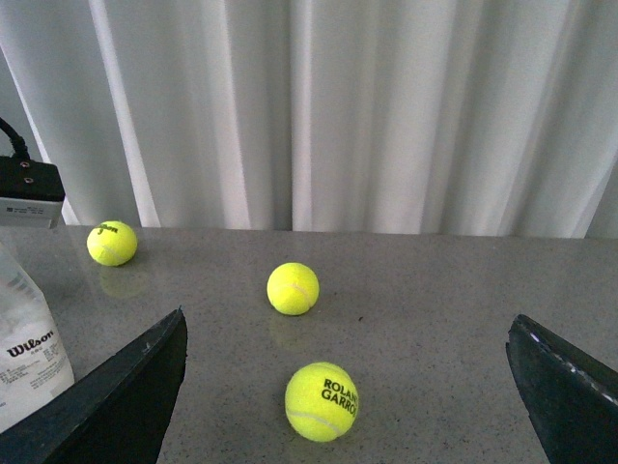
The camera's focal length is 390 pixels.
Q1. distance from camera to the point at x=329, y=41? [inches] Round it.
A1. 22

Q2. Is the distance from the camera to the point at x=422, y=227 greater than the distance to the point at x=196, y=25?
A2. yes

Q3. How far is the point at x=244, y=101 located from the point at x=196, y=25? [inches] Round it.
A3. 5

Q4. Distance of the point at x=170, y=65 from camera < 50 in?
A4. yes

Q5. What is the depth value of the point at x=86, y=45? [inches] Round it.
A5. 22

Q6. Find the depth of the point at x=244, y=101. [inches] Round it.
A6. 23

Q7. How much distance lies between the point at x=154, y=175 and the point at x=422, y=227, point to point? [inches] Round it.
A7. 19

